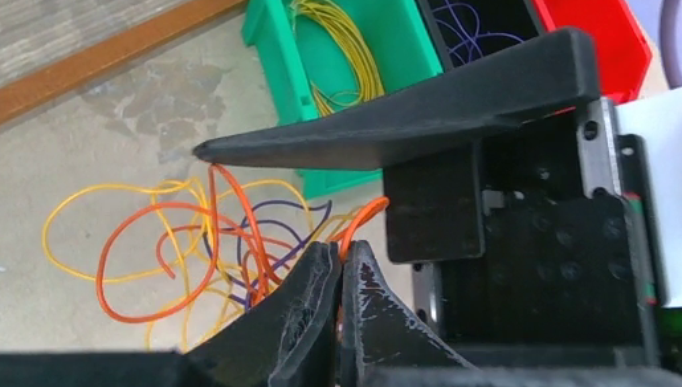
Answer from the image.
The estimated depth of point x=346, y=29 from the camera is 49 centimetres.
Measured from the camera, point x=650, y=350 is 14 centimetres away.
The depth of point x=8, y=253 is 37 centimetres.
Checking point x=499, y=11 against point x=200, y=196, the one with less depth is point x=200, y=196.
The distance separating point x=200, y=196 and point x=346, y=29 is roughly 19 centimetres.
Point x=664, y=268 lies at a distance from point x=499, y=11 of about 42 centimetres.
